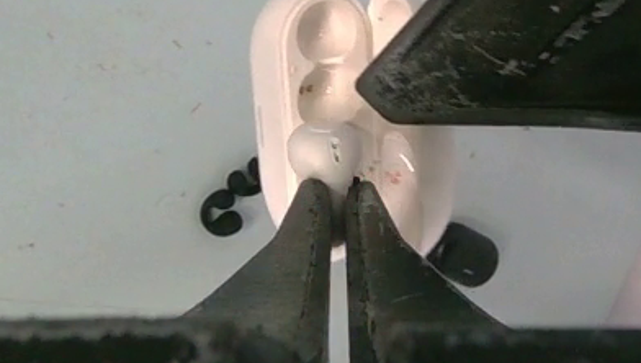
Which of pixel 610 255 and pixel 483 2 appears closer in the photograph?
pixel 483 2

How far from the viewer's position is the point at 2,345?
0.035 meters

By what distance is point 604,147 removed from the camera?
57.4cm

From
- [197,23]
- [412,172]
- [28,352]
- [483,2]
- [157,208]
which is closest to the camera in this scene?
[28,352]

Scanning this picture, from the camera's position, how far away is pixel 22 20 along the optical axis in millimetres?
327

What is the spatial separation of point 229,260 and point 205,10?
0.495 feet

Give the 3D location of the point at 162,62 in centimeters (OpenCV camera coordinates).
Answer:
(-8.2, -6.3, 36.7)

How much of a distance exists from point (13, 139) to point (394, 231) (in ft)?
0.930

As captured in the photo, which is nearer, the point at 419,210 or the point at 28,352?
the point at 28,352

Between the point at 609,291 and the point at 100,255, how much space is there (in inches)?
18.24

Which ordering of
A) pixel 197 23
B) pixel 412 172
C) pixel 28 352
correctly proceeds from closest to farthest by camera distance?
pixel 28 352 < pixel 412 172 < pixel 197 23

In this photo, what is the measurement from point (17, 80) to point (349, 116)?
23.7cm

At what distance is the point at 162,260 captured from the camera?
407mm

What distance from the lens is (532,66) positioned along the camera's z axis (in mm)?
129

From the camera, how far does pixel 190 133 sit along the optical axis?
0.389m

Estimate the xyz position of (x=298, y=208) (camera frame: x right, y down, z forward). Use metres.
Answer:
(-0.004, 0.004, 0.124)

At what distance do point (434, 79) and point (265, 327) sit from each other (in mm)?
78

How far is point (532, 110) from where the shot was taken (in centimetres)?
13.2

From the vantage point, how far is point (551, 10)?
4.83 inches

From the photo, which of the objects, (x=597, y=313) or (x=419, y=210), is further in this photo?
(x=597, y=313)

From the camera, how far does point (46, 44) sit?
1.100 ft

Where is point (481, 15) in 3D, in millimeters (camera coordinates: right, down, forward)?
(30, -31, 129)

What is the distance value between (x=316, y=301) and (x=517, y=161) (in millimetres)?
467
